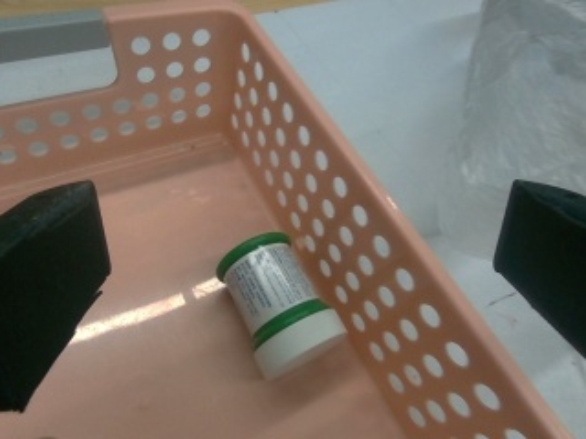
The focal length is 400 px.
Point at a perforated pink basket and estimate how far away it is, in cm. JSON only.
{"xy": [334, 209], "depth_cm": 17.3}
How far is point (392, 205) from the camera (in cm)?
14.4
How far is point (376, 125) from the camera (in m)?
0.286
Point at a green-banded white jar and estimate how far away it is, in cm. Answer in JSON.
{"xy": [284, 304], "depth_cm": 16.3}
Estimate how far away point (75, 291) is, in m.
0.073
